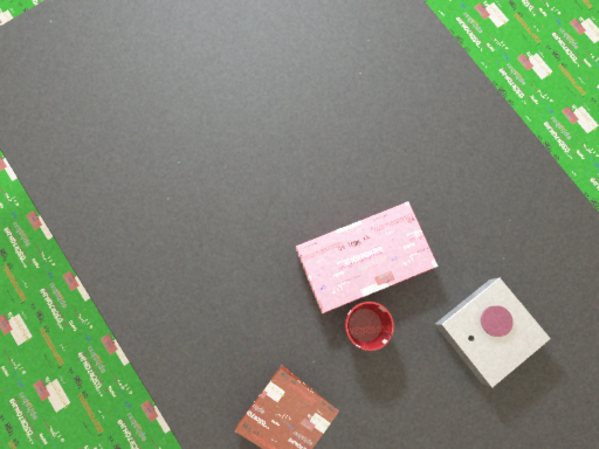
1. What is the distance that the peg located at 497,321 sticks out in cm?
0.7
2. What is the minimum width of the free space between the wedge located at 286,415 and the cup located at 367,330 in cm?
8.5
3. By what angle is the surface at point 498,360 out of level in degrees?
0
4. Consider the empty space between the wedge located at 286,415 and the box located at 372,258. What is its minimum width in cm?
9.1
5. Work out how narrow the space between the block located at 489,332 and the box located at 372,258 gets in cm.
6.4
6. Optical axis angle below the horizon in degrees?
79
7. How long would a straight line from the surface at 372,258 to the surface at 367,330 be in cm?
10.4
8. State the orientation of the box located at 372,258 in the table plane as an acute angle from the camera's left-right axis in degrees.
22
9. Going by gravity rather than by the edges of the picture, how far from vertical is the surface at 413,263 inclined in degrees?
90
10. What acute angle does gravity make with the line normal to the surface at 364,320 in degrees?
0
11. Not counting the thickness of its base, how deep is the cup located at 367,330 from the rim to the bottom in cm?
4.7
